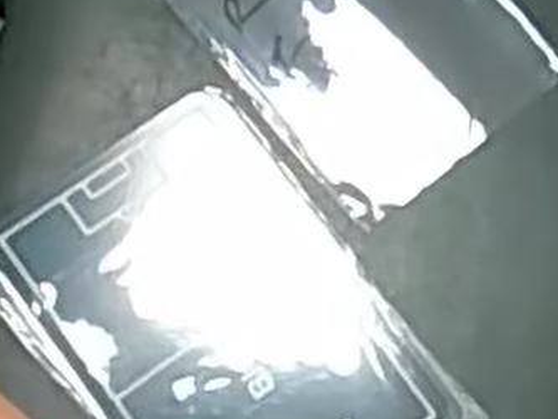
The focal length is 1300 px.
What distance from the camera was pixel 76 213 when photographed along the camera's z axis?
0.26 m

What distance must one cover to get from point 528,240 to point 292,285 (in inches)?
1.94

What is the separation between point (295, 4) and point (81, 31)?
0.147ft

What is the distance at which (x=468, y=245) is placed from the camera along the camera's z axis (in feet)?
0.86

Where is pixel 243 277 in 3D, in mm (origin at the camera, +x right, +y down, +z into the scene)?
(-7, 13, 259)

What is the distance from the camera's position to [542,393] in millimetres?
255

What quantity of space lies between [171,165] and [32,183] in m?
0.03

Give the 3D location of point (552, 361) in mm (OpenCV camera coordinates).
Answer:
(55, 30, 256)

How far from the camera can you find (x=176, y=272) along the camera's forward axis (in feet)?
0.85

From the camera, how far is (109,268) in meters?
0.26

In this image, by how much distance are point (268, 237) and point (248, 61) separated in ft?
0.13

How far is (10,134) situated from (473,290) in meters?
0.10

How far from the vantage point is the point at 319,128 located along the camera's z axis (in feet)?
0.89

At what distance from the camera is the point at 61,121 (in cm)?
26.9

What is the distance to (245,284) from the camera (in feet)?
0.85

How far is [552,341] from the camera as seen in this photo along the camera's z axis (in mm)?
257

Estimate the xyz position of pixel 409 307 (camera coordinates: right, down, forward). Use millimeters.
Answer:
(26, 20, 258)

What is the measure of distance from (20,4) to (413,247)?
0.315 feet
